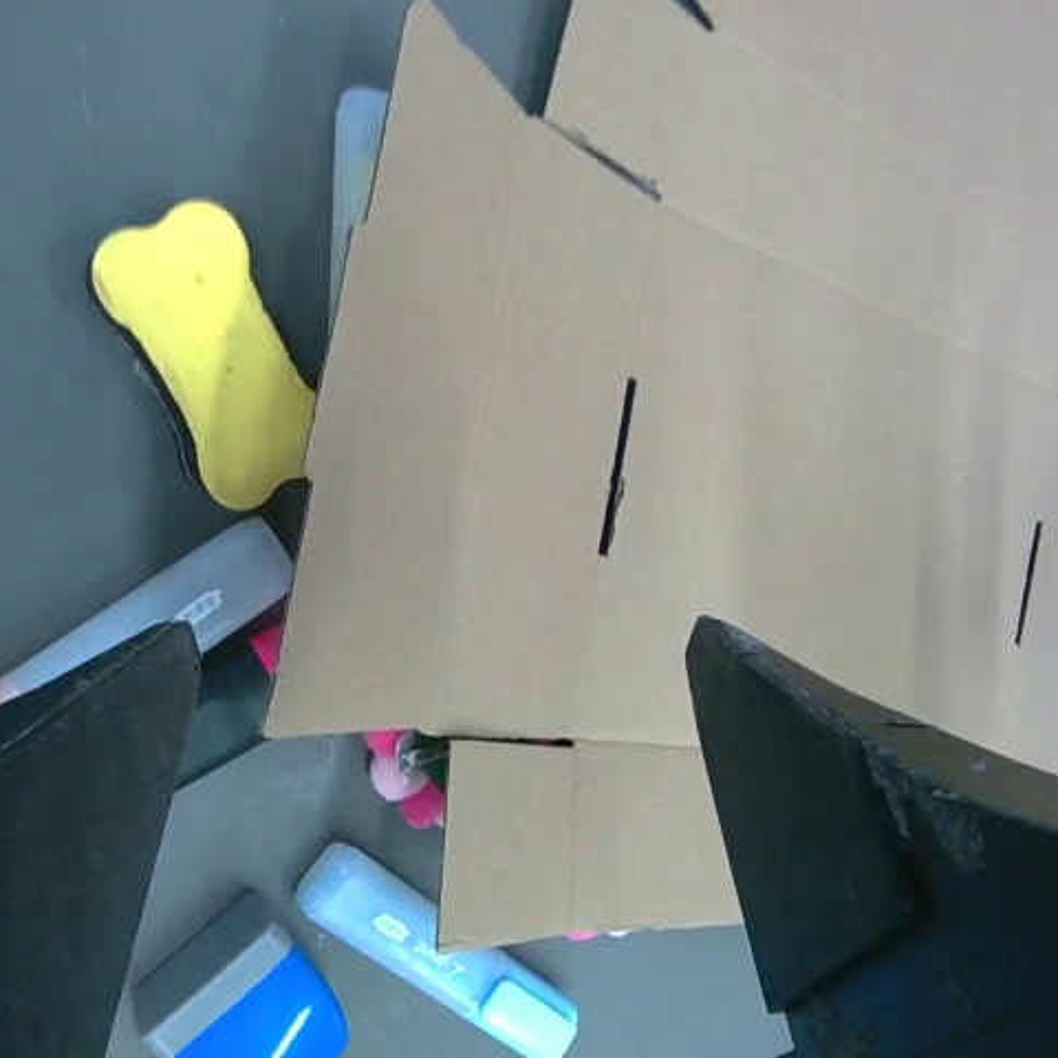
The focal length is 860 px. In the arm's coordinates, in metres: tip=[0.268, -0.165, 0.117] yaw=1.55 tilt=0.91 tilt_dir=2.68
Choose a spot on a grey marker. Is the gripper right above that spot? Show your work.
Grey marker: pixel (206, 589)
Spot straight below the gripper: (308, 591)
Error right in the picture ~ -0.020 m
Error up in the picture ~ -0.001 m
Picture right, in the arm's axes = (cos(yaw), sin(yaw)) = (cos(1.55), sin(1.55)) = (0.021, 1.000)
Picture up, in the arm's axes = (-sin(yaw), cos(yaw)) = (-1.000, 0.021)
Move = error right * picture right + error up * picture up = -0.020 * (0.021, 1.000) + (-0.001) * (-1.000, 0.021) = (0.001, -0.020) m
Target = tip + move = (0.268, -0.165) + (0.001, -0.020) = (0.269, -0.185) m
Distance to move = sqrt(0.001**2 + (-0.020)**2) = 0.02002 m
Lined up (within 0.02 m)? 0.02002 >= 0.02, so no
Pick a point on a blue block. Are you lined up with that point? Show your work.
Blue block: pixel (232, 1003)
Spot straight below the gripper: (308, 591)
Error right in the picture ~ -0.017 m
Error up in the picture ~ -0.112 m
Picture right, in the arm's axes = (cos(yaw), sin(yaw)) = (cos(1.55), sin(1.55)) = (0.021, 1.000)
Picture up, in the arm's axes = (-sin(yaw), cos(yaw)) = (-1.000, 0.021)
Move = error right * picture right + error up * picture up = -0.017 * (0.021, 1.000) + (-0.112) * (-1.000, 0.021) = (0.112, -0.019) m
Target = tip + move = (0.268, -0.165) + (0.112, -0.019) = (0.380, -0.184) m
Distance to move = sqrt(0.112**2 + (-0.019)**2) = 0.114 m
Lined up (within 0.02 m)? 0.114 >= 0.02, so no
